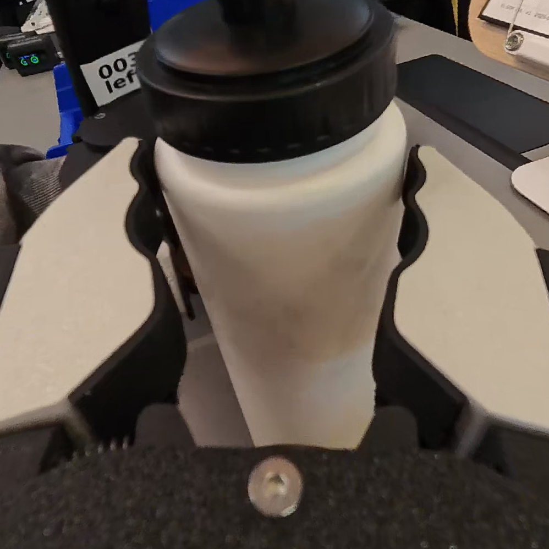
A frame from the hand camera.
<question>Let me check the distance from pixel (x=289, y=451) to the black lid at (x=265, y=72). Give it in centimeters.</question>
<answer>6.0</answer>
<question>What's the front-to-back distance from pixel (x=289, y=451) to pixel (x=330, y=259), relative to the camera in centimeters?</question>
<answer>4.7</answer>
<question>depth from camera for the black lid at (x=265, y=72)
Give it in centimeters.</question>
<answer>7.5</answer>
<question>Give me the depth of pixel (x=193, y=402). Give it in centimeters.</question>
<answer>27.9</answer>
